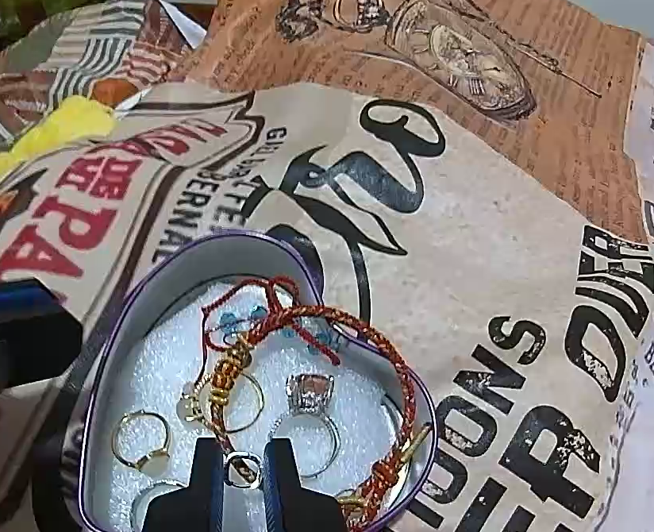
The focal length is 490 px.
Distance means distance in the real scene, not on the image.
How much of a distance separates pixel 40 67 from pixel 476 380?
0.908 m

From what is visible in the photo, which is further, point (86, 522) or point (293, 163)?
point (293, 163)

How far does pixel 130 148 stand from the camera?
0.223 m

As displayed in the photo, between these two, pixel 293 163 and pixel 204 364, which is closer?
pixel 204 364

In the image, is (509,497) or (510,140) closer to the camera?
(509,497)

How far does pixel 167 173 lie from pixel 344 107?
0.125 metres

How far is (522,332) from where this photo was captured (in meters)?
0.167

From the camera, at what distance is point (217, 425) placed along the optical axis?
13.2 cm

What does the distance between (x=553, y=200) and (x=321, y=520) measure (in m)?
0.226

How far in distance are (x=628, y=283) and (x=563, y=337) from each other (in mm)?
57

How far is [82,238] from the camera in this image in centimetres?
18.8

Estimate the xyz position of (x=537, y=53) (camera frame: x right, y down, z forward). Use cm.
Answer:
(21.3, -21.0, 41.9)

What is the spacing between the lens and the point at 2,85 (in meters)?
0.724

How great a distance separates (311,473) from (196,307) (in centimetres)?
6.3

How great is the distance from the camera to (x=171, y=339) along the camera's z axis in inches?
5.75

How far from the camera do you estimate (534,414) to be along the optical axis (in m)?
0.156

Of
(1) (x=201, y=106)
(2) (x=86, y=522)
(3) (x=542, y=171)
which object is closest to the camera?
(2) (x=86, y=522)

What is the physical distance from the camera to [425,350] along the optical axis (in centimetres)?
16.6

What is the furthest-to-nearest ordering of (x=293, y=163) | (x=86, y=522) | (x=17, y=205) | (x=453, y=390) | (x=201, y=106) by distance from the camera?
(x=201, y=106), (x=293, y=163), (x=17, y=205), (x=453, y=390), (x=86, y=522)

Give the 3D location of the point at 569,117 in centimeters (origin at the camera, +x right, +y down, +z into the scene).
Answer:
(21.0, -13.0, 36.9)

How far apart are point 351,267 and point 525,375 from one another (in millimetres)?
76

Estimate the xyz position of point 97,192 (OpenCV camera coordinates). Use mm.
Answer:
(-101, -36, 202)

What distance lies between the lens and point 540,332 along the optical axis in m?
0.167
